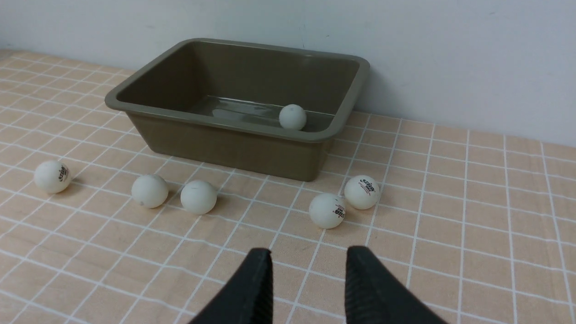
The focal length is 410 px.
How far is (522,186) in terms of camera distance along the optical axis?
507 mm

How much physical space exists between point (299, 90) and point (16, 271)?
1.436 ft

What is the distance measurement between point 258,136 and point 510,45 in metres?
0.344

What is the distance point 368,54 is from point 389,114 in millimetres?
103

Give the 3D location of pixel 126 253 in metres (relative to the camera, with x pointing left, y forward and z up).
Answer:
(0.174, 0.449, -0.098)

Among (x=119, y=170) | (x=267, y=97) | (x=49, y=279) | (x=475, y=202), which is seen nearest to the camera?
(x=49, y=279)

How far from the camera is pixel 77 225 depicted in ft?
1.600

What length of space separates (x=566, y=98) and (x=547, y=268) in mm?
255

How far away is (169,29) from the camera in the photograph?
730mm

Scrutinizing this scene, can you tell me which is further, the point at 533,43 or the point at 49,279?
the point at 533,43

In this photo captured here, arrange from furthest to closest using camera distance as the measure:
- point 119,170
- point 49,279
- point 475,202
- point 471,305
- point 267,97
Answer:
point 267,97 → point 119,170 → point 475,202 → point 49,279 → point 471,305

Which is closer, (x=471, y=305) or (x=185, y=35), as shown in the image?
(x=471, y=305)

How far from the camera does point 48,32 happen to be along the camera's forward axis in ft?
2.805

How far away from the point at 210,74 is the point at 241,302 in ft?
2.125

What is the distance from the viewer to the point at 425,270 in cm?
41.2

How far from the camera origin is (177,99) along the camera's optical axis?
0.664 metres

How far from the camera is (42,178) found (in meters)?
0.508

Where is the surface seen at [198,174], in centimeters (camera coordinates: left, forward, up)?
(11.9, 55.1, -1.7)

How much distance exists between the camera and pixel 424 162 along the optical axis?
0.553m

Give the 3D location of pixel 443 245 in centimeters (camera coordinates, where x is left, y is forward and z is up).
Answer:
(-16.5, 43.7, -8.9)

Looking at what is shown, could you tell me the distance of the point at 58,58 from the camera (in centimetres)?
89.2

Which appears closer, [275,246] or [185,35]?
[275,246]
